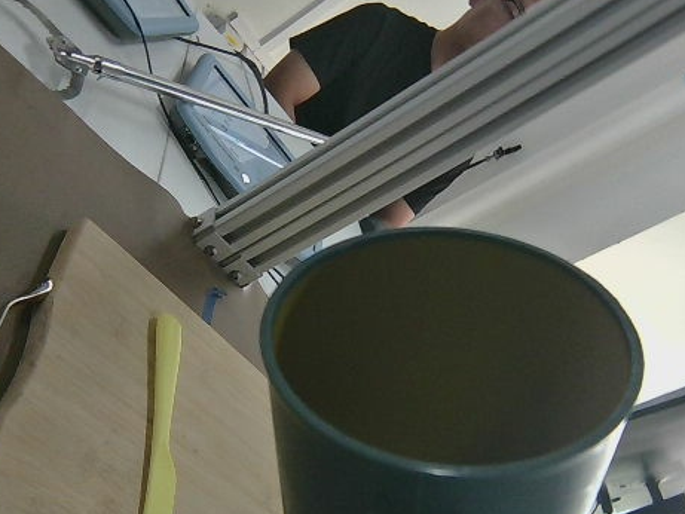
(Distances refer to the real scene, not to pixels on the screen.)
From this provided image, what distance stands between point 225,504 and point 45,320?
193 mm

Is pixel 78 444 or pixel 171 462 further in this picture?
pixel 171 462

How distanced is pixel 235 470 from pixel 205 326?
0.366 ft

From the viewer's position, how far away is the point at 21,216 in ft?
1.30

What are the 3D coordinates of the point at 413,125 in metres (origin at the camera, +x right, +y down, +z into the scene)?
(0.052, -0.096, 0.514)

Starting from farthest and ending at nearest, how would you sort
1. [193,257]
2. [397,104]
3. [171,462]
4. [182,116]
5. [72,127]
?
[182,116]
[193,257]
[397,104]
[72,127]
[171,462]

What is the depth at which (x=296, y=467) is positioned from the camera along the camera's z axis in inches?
5.41

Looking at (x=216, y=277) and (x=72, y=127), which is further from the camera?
(x=216, y=277)

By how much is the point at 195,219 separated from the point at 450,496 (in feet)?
1.63

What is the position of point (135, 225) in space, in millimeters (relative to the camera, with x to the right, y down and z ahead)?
(-150, -23, 503)

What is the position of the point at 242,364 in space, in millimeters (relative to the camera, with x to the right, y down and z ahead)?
(-84, 90, 575)

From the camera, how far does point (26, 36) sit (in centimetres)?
56.8

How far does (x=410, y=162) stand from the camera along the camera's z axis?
0.53 metres

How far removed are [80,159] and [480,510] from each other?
414 millimetres

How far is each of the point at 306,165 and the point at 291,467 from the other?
1.390 feet

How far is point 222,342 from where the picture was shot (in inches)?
21.58

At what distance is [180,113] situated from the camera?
0.80 meters

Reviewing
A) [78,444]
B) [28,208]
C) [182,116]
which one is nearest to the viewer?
[78,444]

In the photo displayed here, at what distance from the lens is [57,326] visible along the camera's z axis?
1.240 ft

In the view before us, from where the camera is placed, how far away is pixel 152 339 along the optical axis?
1.495 feet

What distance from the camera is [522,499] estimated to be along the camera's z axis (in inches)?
4.68

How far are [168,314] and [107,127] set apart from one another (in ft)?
0.92
